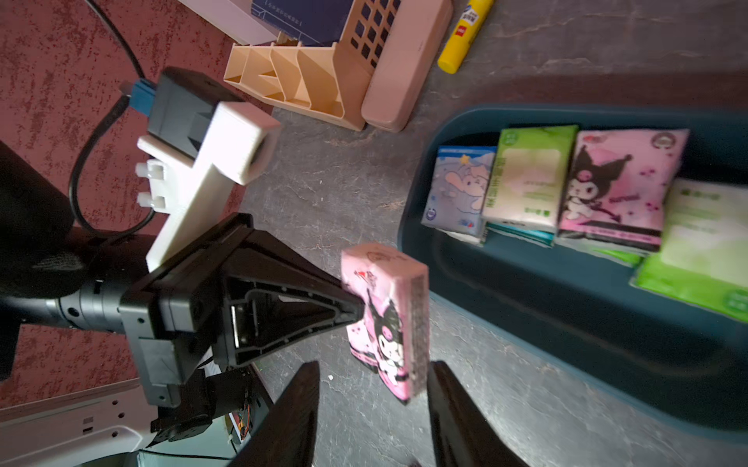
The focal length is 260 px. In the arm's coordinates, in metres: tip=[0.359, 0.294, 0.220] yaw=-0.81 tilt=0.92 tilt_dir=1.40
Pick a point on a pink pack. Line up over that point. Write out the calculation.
Pink pack: pixel (388, 339)
Where the gripper would land: (501, 326)
Offset right in the image ≈ -0.018 m
Offset up in the image ≈ 0.006 m (as if seen from straight overhead; perspective puts the point's pixel below the landing spot)
Image right, in the arm's axes = (cos(yaw), sin(yaw)) = (cos(-0.81), sin(-0.81)) = (0.689, -0.724)
Image up, in the arm's axes = (-sin(yaw), cos(yaw)) = (0.724, 0.689)
Move = offset right · image right + offset up · image up = -0.018 · (0.689, -0.724) + 0.006 · (0.724, 0.689) = (-0.008, 0.017) m
Target = tip + move = (0.359, 0.294) + (-0.008, 0.017) = (0.351, 0.311) m
Length of the move = √((-0.008)² + 0.017²) = 0.019 m
Already lined up (within 0.02 m)? 0.019 < 0.02, so yes
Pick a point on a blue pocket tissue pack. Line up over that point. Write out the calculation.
Blue pocket tissue pack: pixel (463, 162)
Where the gripper would land: (501, 326)
Offset right in the image ≈ -0.004 m
Offset up in the image ≈ 0.135 m
Image right, in the arm's axes = (cos(yaw), sin(yaw)) = (cos(-0.81), sin(-0.81)) = (0.689, -0.724)
Image up, in the arm's axes = (-sin(yaw), cos(yaw)) = (0.724, 0.689)
Move = offset right · image right + offset up · image up = -0.004 · (0.689, -0.724) + 0.135 · (0.724, 0.689) = (0.095, 0.096) m
Target = tip + move = (0.359, 0.294) + (0.095, 0.096) = (0.454, 0.390) m
Length of the move = √(0.095² + 0.096²) = 0.135 m
Already lined up (within 0.02 m)? 0.135 ≥ 0.02, so no
